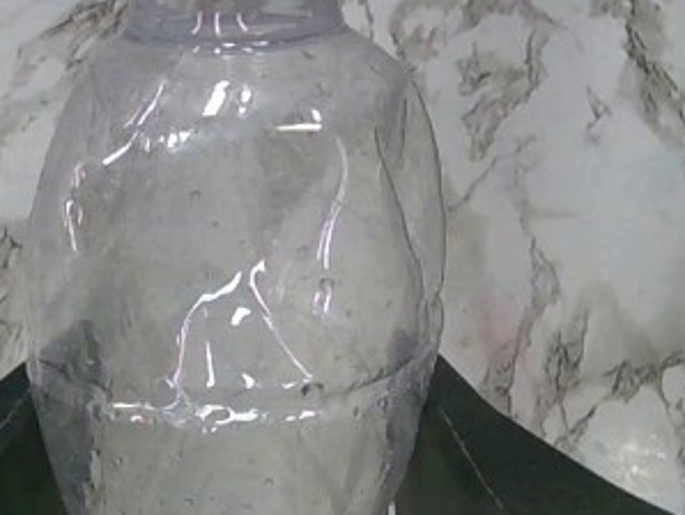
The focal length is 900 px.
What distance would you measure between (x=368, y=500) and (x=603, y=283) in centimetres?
32.3

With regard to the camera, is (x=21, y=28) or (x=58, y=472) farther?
(x=21, y=28)

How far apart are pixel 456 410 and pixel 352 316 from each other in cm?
2.2

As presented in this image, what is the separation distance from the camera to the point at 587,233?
0.421m

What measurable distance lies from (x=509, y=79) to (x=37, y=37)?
261 millimetres

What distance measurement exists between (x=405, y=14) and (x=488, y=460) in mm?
430

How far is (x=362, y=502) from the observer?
0.105 metres

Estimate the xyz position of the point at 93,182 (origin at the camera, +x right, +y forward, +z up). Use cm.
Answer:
(-2.6, 9.4, 0.8)

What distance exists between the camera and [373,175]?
100 millimetres

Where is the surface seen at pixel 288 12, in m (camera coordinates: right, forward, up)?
(-0.006, 0.093, 0.026)

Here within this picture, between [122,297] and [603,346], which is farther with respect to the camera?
[603,346]

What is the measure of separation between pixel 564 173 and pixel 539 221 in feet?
0.102

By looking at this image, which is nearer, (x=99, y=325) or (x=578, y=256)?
(x=99, y=325)

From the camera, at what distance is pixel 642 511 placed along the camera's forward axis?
8.1cm

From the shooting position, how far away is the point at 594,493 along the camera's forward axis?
3.40 inches

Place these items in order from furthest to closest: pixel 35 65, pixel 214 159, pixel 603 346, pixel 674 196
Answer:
pixel 35 65 → pixel 674 196 → pixel 603 346 → pixel 214 159

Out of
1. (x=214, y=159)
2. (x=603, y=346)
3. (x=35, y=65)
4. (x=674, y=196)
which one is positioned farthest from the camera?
(x=35, y=65)

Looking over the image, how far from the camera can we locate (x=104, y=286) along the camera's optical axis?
9.3 centimetres

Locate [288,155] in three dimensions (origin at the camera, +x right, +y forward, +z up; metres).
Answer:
(-0.006, 0.094, 0.011)

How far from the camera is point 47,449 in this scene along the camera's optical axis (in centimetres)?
11.1

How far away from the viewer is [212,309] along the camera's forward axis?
9.3 cm

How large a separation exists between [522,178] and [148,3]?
362 mm

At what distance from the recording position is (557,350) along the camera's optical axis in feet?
1.287
